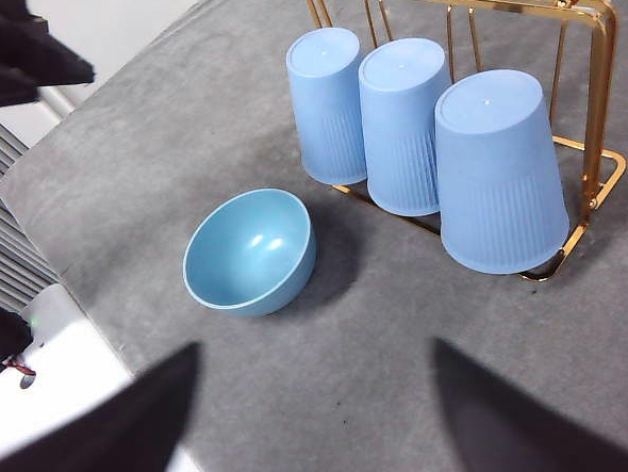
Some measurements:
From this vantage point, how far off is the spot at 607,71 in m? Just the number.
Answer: 0.261
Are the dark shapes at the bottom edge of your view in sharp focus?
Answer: No, they are blurry and out of focus.
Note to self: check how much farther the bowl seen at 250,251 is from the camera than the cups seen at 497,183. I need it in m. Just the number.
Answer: 0.185
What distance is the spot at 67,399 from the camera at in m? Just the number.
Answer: 0.457
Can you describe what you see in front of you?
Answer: I see a grey surface with a light blue bowl on it and three upside-down light blue cups on a gold-coloured wire rack. Dark, blurry shapes that look like gripper fingers reach in from the bottom of the view. Along the left there are white areas and some grey ridged material beyond the edge of the surface.
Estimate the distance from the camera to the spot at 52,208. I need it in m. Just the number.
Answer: 0.667
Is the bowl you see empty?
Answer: Yes, the bowl is empty.
